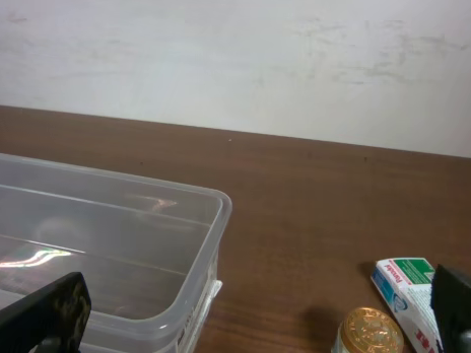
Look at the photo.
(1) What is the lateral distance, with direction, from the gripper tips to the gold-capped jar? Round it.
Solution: Right: 3 inches.
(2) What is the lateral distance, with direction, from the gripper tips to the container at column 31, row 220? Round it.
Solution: Left: 9 inches.
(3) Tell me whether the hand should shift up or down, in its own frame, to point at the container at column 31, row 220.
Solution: Down.
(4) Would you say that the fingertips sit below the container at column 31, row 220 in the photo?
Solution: Yes.
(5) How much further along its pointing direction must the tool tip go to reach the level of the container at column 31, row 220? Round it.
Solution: ~8 inches.
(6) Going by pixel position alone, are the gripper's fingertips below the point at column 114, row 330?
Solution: No.
